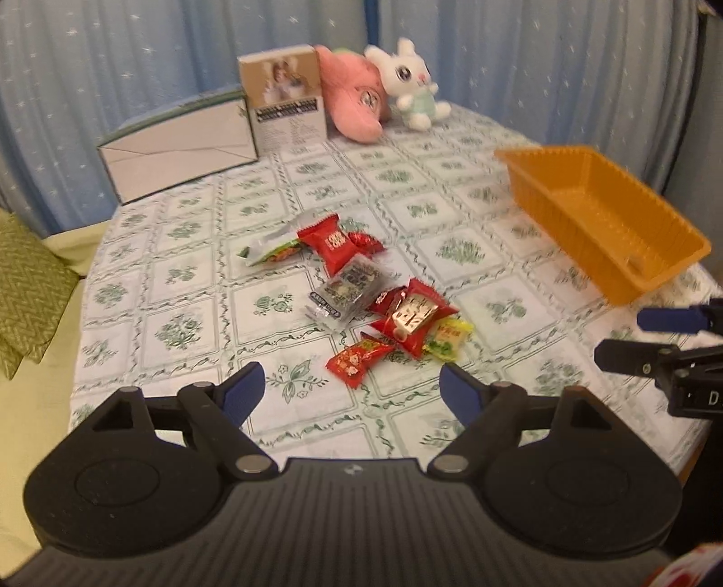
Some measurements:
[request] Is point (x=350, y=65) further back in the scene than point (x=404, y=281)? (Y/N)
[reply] Y.
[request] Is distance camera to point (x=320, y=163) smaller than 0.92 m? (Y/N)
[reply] Y.
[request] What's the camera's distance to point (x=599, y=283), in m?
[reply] Around 0.287 m.
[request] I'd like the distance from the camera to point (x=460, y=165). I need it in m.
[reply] Around 0.481 m.
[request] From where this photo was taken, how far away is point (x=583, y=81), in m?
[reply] Around 0.744 m.
